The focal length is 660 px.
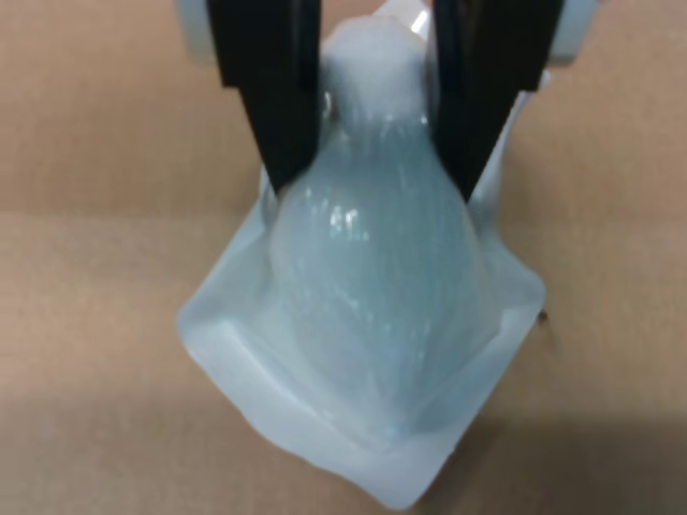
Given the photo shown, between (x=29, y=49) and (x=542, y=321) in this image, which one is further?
(x=29, y=49)

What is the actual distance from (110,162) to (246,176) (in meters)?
0.029

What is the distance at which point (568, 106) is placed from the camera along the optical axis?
0.496 ft

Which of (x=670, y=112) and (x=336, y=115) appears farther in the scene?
(x=670, y=112)

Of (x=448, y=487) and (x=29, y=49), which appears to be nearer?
(x=448, y=487)

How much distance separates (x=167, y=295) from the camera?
0.127 metres

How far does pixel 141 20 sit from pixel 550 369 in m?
0.121

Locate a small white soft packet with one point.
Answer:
(376, 322)

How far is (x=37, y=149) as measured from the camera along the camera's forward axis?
141 mm

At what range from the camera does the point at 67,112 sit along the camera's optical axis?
0.146 m

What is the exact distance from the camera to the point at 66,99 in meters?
0.147

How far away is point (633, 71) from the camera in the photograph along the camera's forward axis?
0.157 m

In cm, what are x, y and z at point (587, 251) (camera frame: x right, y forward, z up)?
(4.9, 13.4, 0.1)

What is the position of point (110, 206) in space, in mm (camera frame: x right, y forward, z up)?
(-48, 135, 10)

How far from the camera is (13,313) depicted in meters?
0.124

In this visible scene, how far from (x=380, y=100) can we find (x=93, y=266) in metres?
0.065

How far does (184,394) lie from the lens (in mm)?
119

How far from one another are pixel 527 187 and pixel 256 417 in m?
0.075
